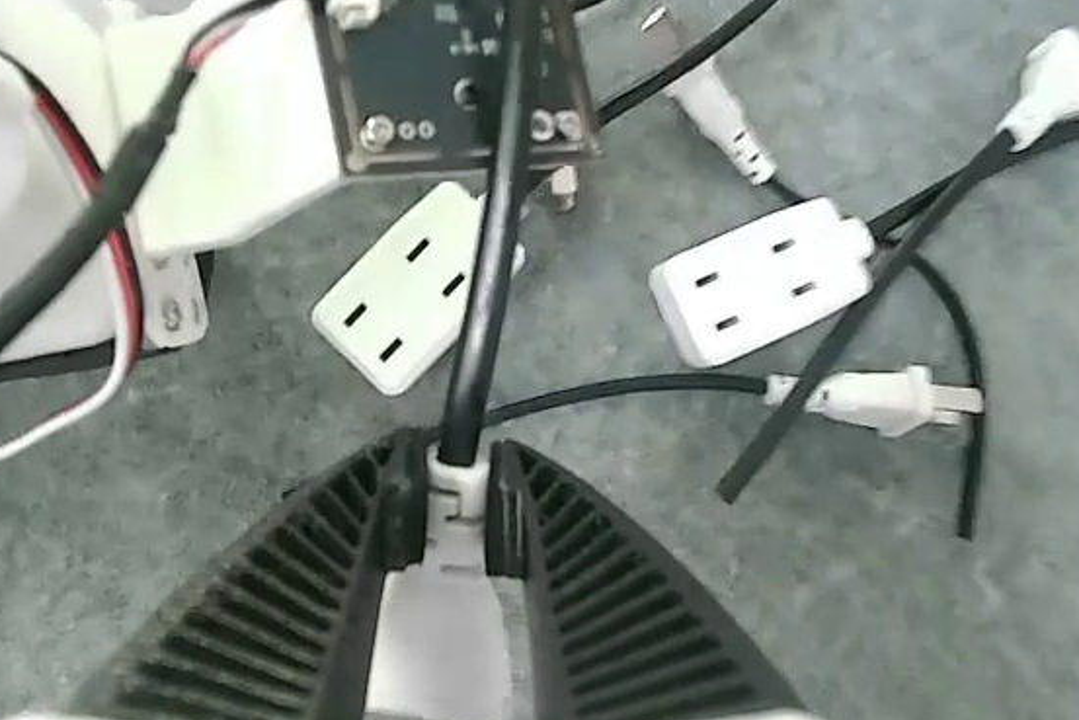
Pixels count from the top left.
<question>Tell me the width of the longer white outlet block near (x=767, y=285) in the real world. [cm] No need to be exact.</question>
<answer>Best guess: 3 cm.</answer>
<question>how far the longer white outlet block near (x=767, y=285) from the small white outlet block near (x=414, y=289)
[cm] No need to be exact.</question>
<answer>~9 cm</answer>
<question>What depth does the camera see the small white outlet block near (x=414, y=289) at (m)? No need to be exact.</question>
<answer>Close to 0.21 m.</answer>
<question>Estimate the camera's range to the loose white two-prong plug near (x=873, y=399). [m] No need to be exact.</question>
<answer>Close to 0.22 m.</answer>
